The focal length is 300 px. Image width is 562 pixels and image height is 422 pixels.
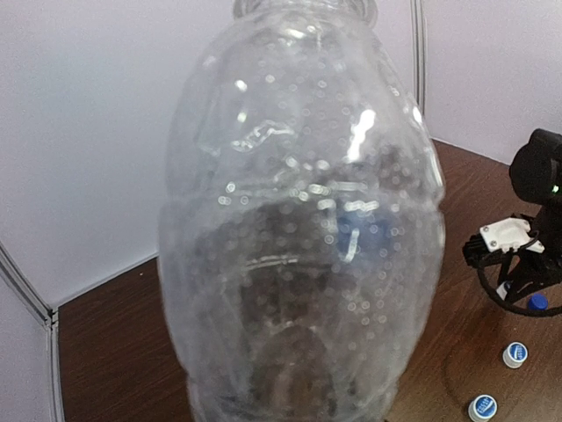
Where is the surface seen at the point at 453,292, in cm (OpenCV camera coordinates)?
(24.1, 10.5, 37.8)

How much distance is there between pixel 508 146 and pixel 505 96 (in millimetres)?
149

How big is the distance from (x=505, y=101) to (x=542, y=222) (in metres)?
0.61

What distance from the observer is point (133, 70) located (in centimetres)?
41.7

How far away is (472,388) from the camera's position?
0.26 metres

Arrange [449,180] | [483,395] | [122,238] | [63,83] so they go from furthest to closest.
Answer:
[449,180] → [122,238] → [63,83] → [483,395]

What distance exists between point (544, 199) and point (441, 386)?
0.23 m

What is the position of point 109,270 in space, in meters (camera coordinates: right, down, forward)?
(-0.373, 0.104, 0.532)

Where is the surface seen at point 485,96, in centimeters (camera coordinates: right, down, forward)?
(57.8, -36.3, 68.5)

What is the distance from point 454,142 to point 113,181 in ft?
3.18

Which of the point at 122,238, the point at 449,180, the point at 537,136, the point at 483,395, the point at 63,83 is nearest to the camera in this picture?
the point at 537,136

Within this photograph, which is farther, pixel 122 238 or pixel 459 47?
pixel 459 47

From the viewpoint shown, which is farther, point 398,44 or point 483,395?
point 398,44

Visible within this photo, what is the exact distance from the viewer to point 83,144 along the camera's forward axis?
41.8 cm

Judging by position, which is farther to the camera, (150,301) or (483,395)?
(150,301)

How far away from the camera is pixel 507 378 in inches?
9.92

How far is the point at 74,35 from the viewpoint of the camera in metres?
0.33

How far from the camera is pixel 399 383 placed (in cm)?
28.6

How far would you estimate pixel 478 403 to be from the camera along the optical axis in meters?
0.23

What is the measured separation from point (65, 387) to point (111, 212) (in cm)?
32.6

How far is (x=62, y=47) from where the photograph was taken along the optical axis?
1.072 ft

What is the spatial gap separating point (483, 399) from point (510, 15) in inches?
33.99

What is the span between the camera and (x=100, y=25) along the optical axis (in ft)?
1.14
